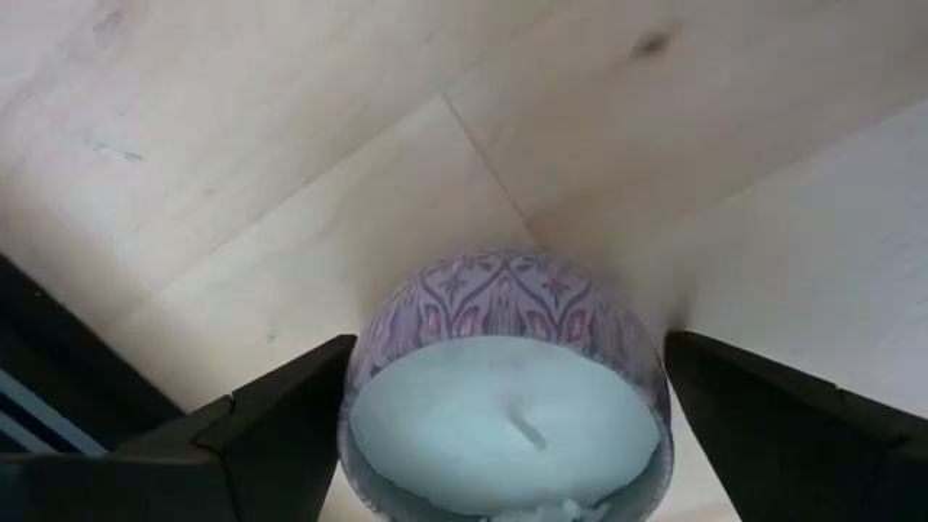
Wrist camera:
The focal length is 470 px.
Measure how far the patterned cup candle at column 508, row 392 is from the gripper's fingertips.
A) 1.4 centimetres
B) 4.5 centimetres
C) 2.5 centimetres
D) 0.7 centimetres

C

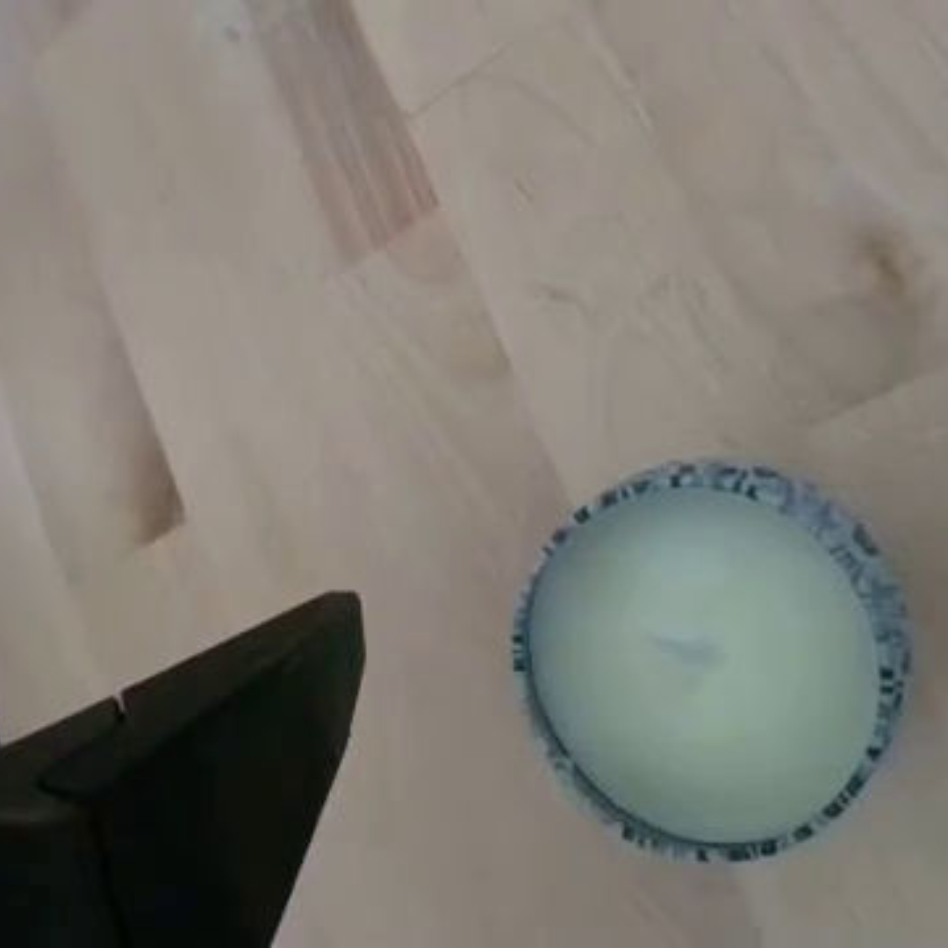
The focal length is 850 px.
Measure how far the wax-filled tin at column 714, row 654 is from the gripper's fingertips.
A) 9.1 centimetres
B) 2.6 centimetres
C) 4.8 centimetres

B

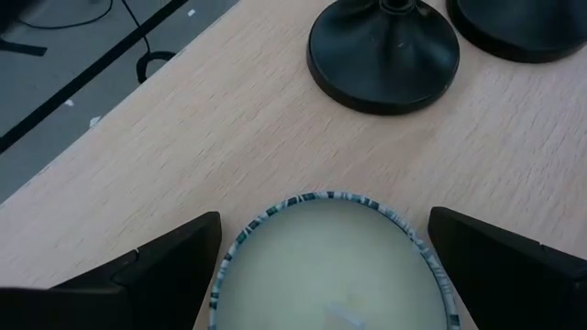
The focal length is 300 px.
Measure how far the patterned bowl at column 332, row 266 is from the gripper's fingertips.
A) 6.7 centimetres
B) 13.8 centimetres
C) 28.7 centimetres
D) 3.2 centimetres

D

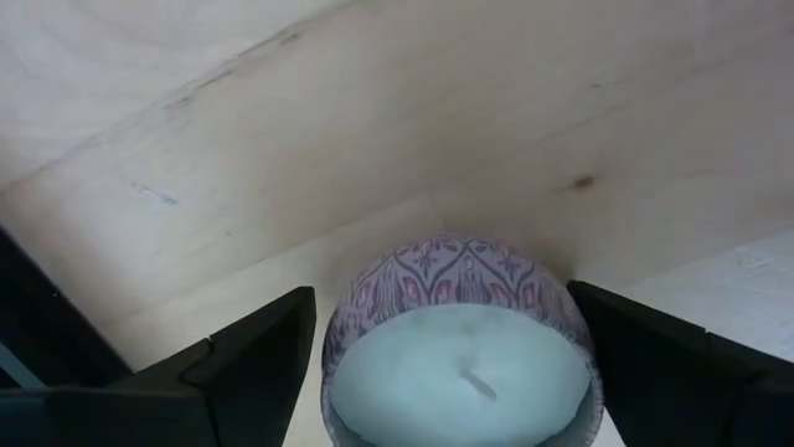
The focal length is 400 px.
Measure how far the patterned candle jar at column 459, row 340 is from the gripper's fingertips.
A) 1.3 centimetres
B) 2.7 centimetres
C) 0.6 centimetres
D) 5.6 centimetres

B

